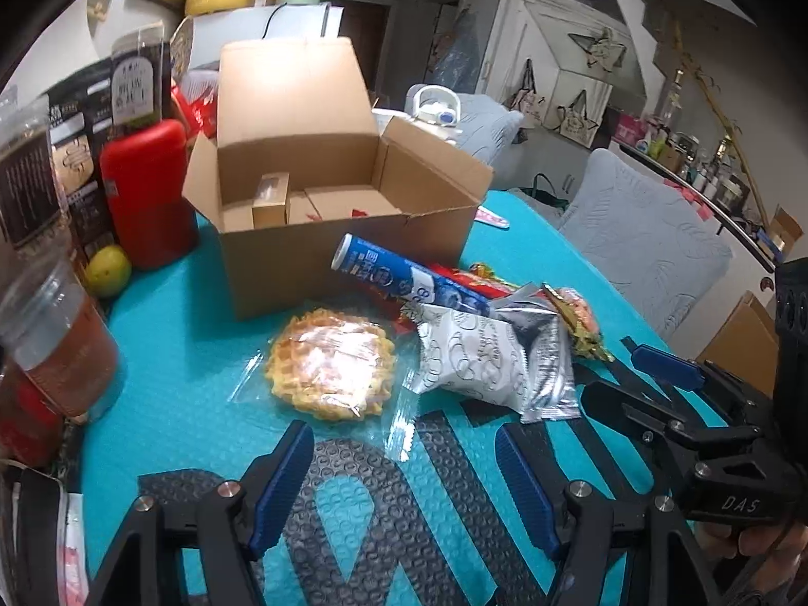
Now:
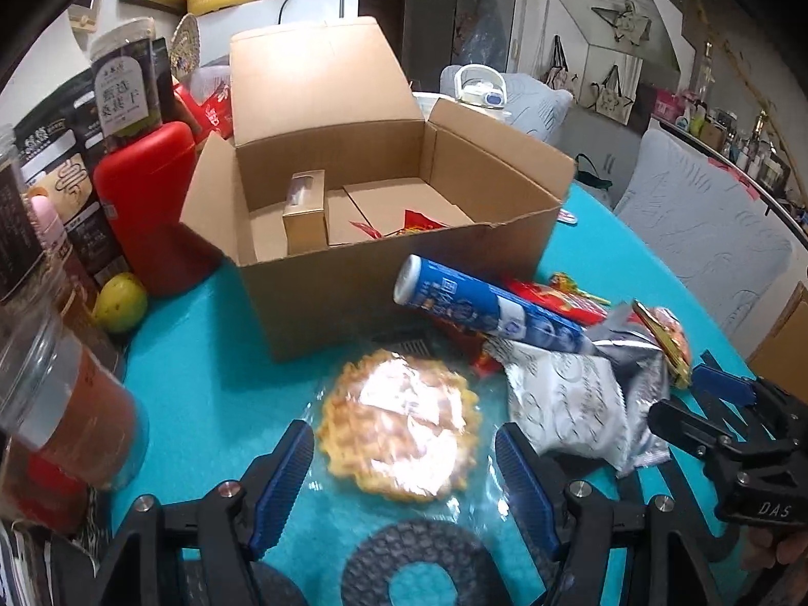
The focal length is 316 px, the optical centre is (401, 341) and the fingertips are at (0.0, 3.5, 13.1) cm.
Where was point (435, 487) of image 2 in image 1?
[353, 403]
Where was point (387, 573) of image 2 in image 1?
[314, 482]
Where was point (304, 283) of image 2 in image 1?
[266, 251]
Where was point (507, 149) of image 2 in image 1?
[442, 161]
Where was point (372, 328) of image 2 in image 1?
[316, 295]
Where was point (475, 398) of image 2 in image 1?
[391, 345]
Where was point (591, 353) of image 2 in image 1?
[495, 318]
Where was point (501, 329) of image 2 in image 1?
[414, 293]
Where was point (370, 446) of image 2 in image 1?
[304, 372]
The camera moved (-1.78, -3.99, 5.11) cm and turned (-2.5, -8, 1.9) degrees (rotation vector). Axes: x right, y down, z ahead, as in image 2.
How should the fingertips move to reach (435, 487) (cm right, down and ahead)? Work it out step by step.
Same point in image 1: (353, 403)
Lens distortion: too large to triangulate
Depth ≈ 14.2 cm
Right of the camera ≈ 1.7 cm
Down from the camera ≈ 7.1 cm
Offset = (right, down, depth) - fingertips = (1.7, 7.1, 14.2) - (0.0, 3.5, 13.1) = (1.7, 3.6, 1.1) cm
Between the fingers? no
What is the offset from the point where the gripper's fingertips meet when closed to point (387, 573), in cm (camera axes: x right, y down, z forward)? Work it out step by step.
Same point in image 1: (314, 482)
Lens distortion: too large to triangulate
Depth ≈ 12.9 cm
Right of the camera ≈ -0.7 cm
Down from the camera ≈ 11.8 cm
Offset = (right, down, depth) - fingertips = (-0.7, 11.8, 12.9) - (0.0, 3.5, 13.1) = (-0.7, 8.3, -0.2) cm
Between the fingers? no
